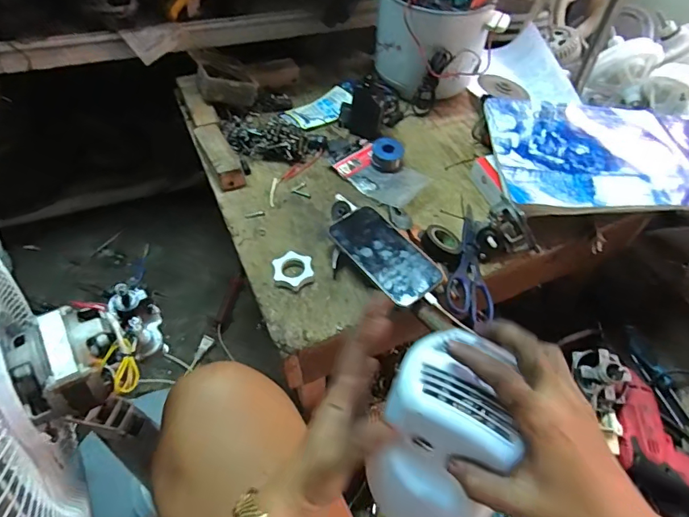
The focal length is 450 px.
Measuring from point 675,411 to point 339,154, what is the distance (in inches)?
27.47

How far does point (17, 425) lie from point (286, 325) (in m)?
0.278

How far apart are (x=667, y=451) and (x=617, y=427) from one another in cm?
7.6

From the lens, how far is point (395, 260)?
1.949 feet

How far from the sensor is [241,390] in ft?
1.589

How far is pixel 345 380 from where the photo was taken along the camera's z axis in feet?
1.170

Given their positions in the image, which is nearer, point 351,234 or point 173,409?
point 173,409

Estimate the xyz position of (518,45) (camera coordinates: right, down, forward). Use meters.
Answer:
(0.396, -0.484, 0.987)

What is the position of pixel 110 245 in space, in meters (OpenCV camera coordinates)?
(-0.518, -0.030, 1.042)

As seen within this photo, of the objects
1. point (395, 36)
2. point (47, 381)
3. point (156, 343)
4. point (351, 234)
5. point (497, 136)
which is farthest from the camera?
point (395, 36)

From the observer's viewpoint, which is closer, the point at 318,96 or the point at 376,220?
the point at 376,220

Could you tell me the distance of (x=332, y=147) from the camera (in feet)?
2.522

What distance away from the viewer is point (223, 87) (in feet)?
2.553

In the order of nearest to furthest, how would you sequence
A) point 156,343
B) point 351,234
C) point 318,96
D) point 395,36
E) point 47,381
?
point 47,381 → point 156,343 → point 351,234 → point 395,36 → point 318,96

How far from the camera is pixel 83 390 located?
39.5 cm

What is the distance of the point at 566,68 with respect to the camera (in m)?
0.926

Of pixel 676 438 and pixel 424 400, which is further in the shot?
pixel 676 438

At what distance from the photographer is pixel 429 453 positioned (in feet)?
1.107

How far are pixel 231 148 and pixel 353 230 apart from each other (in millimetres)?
263

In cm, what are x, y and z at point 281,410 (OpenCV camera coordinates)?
(-6.5, 15.8, 49.0)

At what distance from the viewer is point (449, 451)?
0.330 meters

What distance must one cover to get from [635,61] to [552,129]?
0.379 m

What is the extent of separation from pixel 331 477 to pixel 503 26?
0.784 meters
